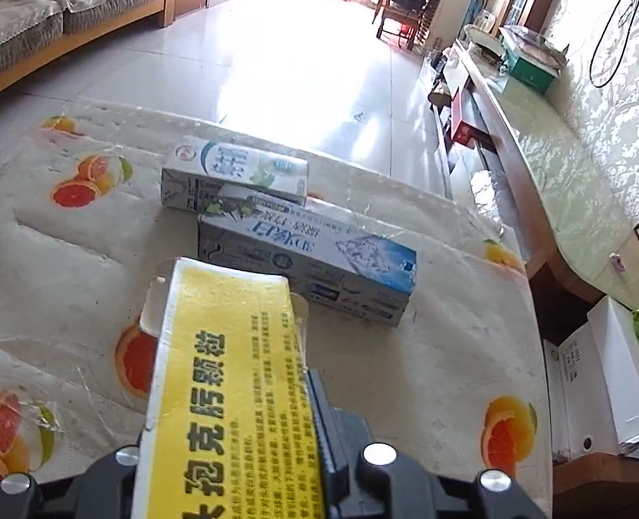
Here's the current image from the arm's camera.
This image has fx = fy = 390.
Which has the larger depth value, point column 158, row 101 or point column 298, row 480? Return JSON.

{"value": "point column 158, row 101"}

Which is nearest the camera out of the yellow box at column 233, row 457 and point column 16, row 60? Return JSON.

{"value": "yellow box at column 233, row 457"}

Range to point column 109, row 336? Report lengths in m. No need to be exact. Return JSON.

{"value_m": 0.20}

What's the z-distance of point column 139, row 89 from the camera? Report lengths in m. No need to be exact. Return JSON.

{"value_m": 1.26}

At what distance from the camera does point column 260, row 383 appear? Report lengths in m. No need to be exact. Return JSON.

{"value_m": 0.09}

